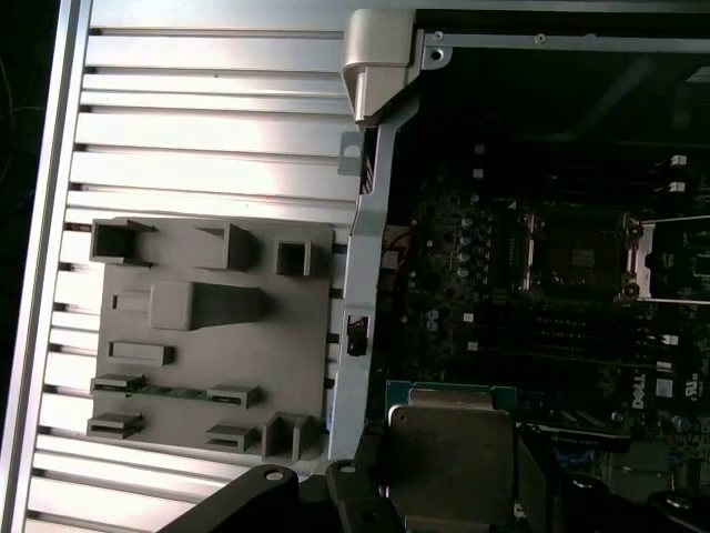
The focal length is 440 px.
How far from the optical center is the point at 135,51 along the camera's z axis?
432 millimetres

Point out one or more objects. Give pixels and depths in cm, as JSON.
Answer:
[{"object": "cpu", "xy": [449, 460], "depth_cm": 13.7}]

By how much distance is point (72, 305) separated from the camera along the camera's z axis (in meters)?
0.425

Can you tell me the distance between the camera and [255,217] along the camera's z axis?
403mm

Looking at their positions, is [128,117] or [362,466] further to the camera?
[128,117]

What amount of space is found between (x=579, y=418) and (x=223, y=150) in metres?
0.367

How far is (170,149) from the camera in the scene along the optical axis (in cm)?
42.0

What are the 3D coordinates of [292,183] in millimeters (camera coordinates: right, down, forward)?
(-55, -83, 399)

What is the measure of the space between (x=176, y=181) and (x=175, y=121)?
5.9 centimetres

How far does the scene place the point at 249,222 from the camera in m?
0.399

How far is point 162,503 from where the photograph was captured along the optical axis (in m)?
0.398

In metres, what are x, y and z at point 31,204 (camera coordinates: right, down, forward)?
(-0.967, -0.211, 1.308)

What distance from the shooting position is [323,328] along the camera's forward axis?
383 mm

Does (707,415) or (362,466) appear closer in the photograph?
(362,466)

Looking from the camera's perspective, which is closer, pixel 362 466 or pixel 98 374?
pixel 362 466

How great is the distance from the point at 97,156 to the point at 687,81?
47.9 centimetres

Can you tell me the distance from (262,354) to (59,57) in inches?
14.47

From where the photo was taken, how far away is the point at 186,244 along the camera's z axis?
404 millimetres
